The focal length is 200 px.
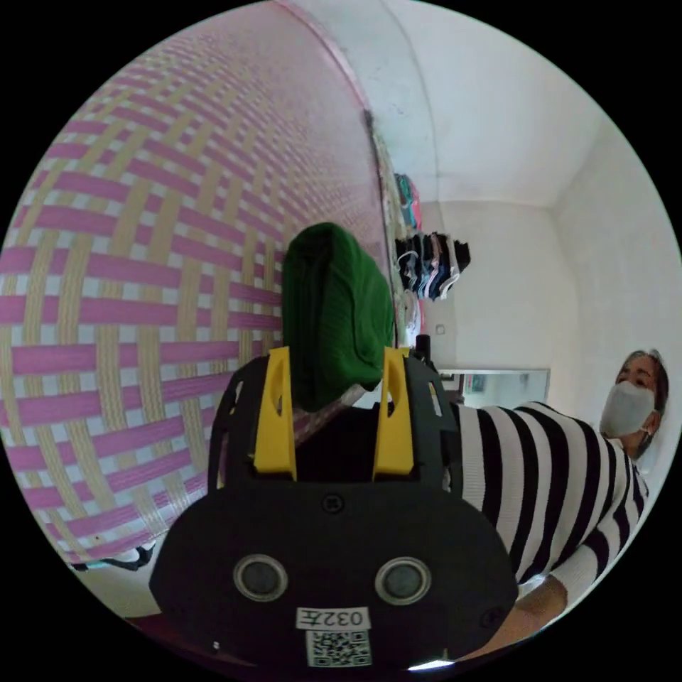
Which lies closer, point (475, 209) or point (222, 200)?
point (222, 200)

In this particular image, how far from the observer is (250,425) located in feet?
0.238

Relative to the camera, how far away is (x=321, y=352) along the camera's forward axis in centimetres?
16.7

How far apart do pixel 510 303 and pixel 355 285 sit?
2.210 m

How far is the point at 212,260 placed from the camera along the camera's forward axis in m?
0.112

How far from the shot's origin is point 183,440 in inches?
3.55

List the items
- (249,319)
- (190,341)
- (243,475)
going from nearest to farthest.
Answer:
(243,475) < (190,341) < (249,319)

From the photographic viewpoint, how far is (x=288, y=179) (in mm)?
179

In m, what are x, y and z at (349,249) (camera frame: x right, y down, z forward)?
(0.006, -0.083, 0.157)

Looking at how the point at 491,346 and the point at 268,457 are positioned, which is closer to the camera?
the point at 268,457

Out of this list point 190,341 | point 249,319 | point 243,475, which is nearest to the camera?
point 243,475

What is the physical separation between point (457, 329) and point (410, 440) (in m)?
2.082

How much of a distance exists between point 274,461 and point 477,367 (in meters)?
2.174

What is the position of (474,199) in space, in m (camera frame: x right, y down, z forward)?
(1.420, -1.608, 1.507)

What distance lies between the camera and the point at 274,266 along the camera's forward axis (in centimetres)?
17.1

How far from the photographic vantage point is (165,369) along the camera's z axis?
85 mm

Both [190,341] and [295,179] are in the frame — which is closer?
[190,341]

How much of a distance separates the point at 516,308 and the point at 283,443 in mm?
2340

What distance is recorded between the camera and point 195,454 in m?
0.095

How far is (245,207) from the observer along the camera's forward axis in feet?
0.432

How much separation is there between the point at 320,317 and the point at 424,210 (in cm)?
236.2

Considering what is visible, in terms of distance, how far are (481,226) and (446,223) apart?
388mm

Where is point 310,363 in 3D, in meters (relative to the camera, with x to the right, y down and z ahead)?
(-0.029, 0.014, 0.182)
